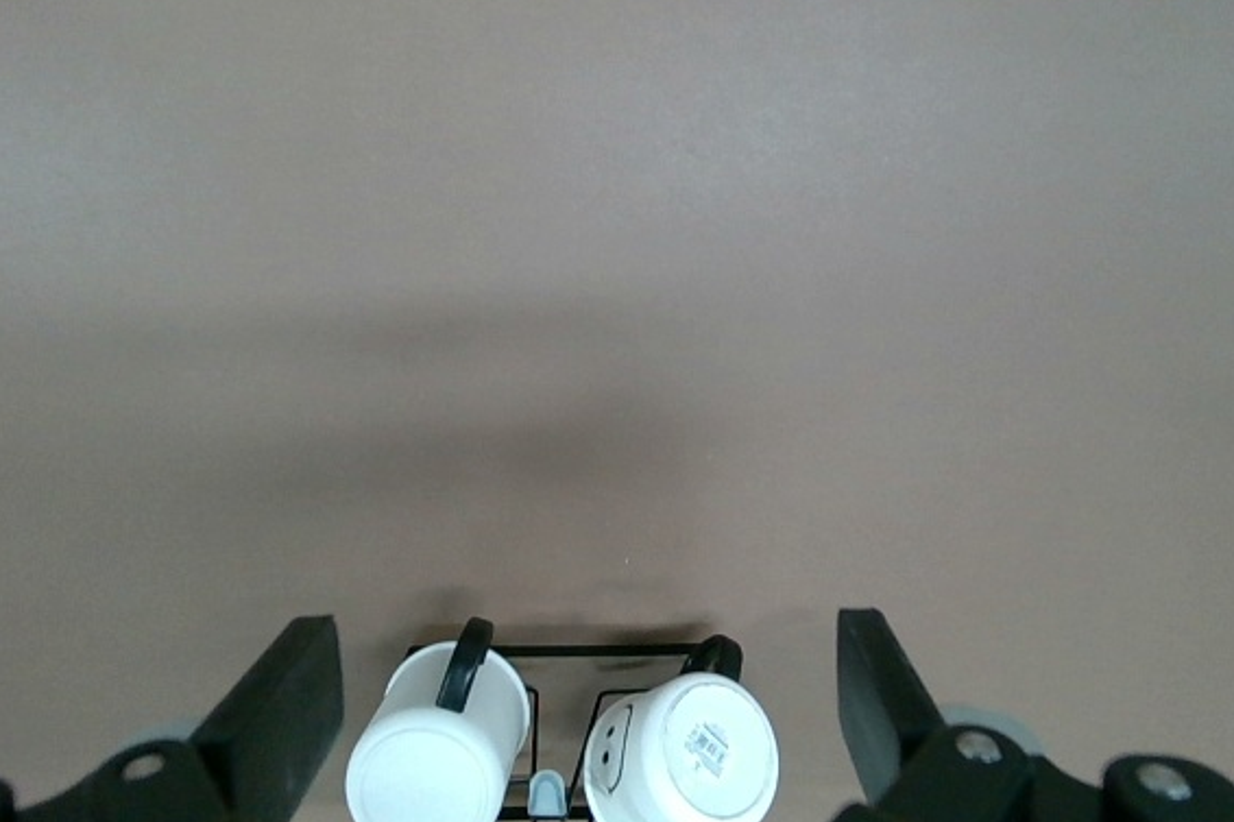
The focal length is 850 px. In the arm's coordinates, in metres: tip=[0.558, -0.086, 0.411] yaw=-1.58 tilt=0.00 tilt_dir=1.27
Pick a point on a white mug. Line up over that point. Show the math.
White mug: pixel (681, 753)
Going straight down, the gripper lands at: (626, 337)
Error right in the image ≈ 0.028 m
Error up in the image ≈ -0.208 m
Image right, in the arm's axes = (cos(yaw), sin(yaw)) = (cos(-1.58), sin(-1.58)) = (-0.009, -1.000)
Image up, in the arm's axes = (-sin(yaw), cos(yaw)) = (1.000, -0.009)
Move = error right × image right + error up × image up = 0.028 × (-0.009, -1.000) + (-0.208) × (1.000, -0.009) = (-0.208, -0.026) m
Goal = tip + move = (0.558, -0.086) + (-0.208, -0.026) = (0.350, -0.112) m
Length of the move = √((-0.208)² + (-0.026)²) = 0.210 m
Already lined up (within 0.02 m)? 0.210 ≥ 0.02, so no
